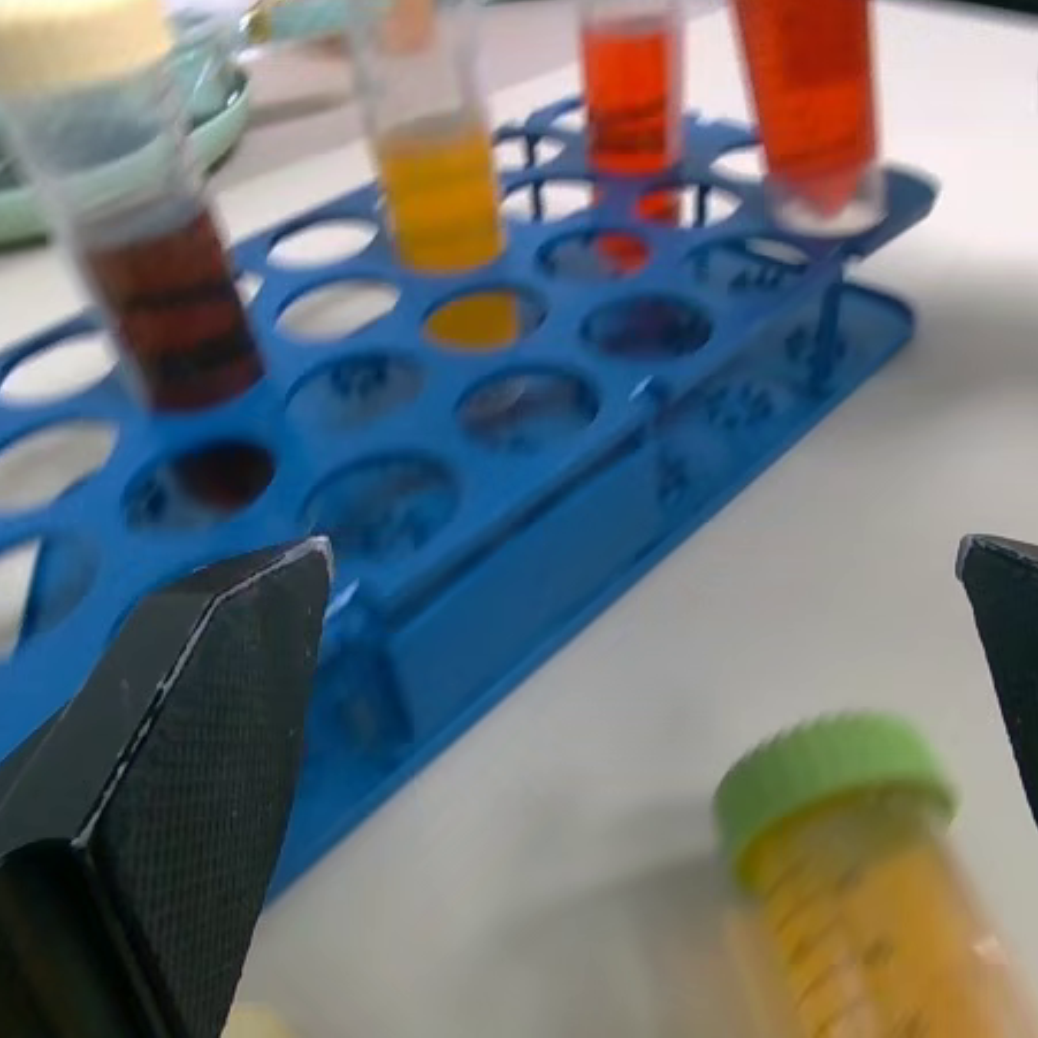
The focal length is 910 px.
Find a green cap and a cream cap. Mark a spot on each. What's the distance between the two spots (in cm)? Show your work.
Green cap: pixel (825, 760), depth ~ 12.8 cm
Cream cap: pixel (67, 26), depth ~ 13.3 cm
Offset across the image ~ 15.4 cm
Depth offset = 13.3 - 12.8 = 0.5 cm
Distance = sqrt(offset across the image**2 + depth offset**2) = sqrt(15.4**2 + 0.5**2) = 15.4 cm
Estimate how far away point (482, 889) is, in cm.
14.6
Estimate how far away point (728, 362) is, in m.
0.186
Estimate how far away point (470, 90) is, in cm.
19.7
